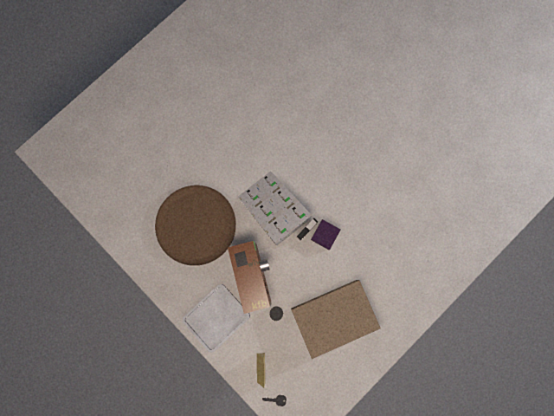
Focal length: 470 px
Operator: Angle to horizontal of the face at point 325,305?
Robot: About 0°.
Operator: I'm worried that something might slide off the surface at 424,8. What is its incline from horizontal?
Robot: About 0°.
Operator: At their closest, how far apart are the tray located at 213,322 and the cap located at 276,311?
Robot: About 4.3 centimetres.
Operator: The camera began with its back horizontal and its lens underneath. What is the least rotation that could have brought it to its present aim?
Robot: About 8°.
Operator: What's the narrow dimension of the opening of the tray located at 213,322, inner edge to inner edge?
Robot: About 8.9 centimetres.
